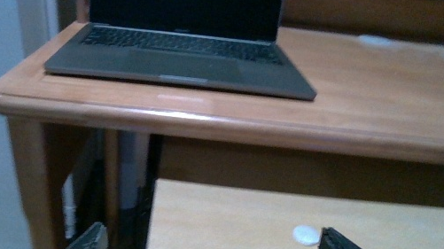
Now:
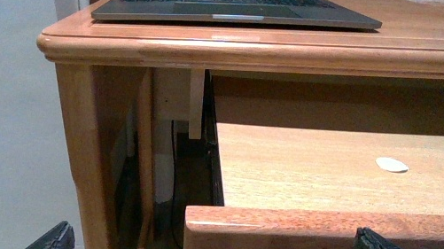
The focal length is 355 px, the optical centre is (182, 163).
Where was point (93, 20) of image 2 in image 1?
[46, 72]
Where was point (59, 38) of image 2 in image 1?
[8, 97]
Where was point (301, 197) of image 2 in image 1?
out of view
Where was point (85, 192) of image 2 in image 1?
[35, 227]
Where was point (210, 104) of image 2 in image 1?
[155, 155]
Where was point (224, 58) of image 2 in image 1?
[163, 126]
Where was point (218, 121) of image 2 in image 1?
[160, 177]
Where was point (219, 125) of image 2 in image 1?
[159, 182]
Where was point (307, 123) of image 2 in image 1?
[243, 182]
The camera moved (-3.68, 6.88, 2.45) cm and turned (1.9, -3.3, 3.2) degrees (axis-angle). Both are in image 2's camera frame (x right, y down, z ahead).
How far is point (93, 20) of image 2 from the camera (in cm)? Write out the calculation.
Same point in image 1: (46, 72)
Lens distortion: small
Without the rotation = (46, 72) rotated by (-1.9, 3.3, -3.2) degrees = (66, 93)
Disparity in y = 93 - 20 = 73 px
Pixels from centre = 93 - 163 = -70 px
Depth = (focal length * move down - pixels from centre * move ahead) / disparity = (355 * 6.88 - (-70) * 2.45) / 73 = (2442.4 - (-171.5)) / 73 = 2613.9 / 73 = 35.8 cm
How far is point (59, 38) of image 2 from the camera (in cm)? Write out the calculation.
Same point in image 1: (8, 97)
Lens distortion: small
Without the rotation = (8, 97) rotated by (-1.9, 3.3, -3.2) degrees = (31, 120)
Disparity in y = 120 - 38 = 82 px
Pixels from centre = 120 - 163 = -43 px
Depth = (focal length * move down - pixels from centre * move ahead) / disparity = (355 * 6.88 - (-43) * 2.45) / 82 = (2442.4 - (-105.35)) / 82 = 2547.75 / 82 = 31.1 cm
